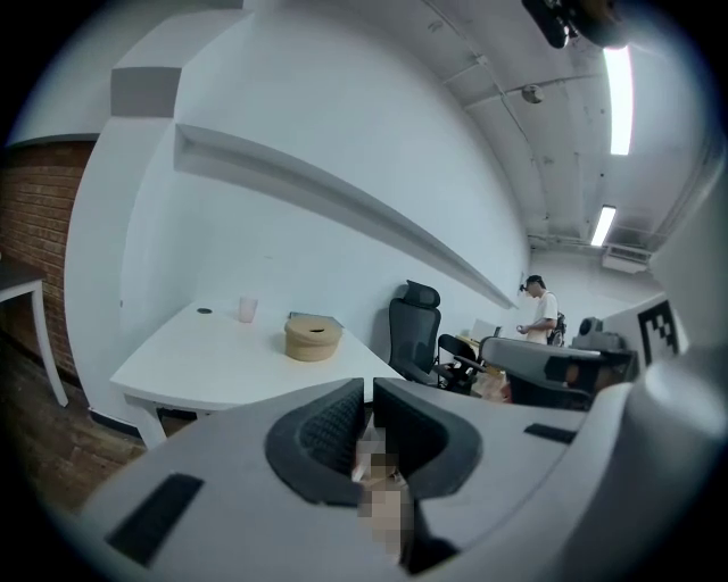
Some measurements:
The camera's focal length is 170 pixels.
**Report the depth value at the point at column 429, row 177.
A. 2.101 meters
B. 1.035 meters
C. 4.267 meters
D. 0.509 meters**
B. 1.035 meters

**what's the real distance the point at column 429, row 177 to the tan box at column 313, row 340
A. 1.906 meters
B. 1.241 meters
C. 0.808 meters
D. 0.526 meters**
B. 1.241 meters

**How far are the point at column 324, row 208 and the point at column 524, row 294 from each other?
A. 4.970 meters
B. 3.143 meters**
A. 4.970 meters

